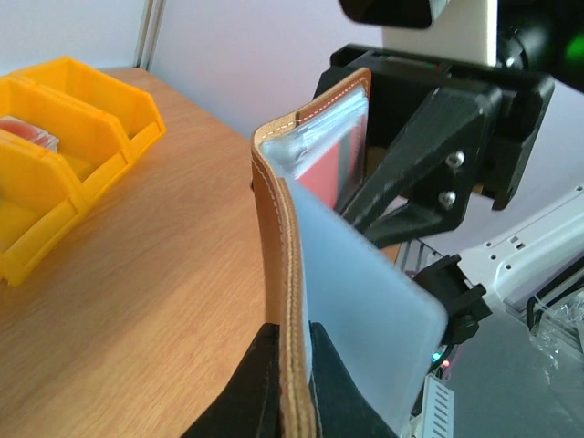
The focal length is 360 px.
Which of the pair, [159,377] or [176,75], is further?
[176,75]

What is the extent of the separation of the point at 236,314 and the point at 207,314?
36 millimetres

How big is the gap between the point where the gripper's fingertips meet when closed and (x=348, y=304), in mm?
19

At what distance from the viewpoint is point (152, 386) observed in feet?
1.084

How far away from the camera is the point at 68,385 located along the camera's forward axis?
0.303 m

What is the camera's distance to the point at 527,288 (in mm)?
700

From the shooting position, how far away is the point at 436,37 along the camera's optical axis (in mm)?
151

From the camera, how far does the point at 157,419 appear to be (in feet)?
1.025

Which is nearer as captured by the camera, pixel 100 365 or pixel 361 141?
pixel 361 141

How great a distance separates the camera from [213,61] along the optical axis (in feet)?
2.525

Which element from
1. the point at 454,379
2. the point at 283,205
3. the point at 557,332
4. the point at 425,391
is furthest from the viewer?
the point at 557,332

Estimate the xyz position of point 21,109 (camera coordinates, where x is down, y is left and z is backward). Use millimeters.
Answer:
(-142, 355, -470)

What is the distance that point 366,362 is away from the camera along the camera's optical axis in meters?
0.096

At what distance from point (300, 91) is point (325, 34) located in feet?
0.374

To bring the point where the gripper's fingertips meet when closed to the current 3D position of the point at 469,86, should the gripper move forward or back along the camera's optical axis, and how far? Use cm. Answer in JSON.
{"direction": "forward", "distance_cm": 4.1}

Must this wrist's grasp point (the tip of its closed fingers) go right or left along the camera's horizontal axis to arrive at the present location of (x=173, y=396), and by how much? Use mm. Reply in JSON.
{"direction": "left", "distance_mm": 109}

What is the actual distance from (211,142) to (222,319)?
0.395m

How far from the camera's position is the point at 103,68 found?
76.0 centimetres

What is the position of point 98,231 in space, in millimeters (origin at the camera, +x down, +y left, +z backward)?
(18, 232, -431)

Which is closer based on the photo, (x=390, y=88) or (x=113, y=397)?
(x=390, y=88)

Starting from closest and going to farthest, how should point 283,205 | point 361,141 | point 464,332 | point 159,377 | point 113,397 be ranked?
1. point 283,205
2. point 361,141
3. point 113,397
4. point 159,377
5. point 464,332

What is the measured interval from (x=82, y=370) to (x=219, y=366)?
0.416 feet

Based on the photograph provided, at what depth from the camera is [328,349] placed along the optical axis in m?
0.076

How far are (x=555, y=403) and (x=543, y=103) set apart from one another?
2.051 feet

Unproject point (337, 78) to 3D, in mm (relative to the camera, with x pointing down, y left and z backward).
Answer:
(-63, -22, -163)

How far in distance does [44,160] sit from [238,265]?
256mm

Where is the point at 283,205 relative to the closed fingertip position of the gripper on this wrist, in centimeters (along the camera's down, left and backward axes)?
(-3.7, 0.2, 0.0)
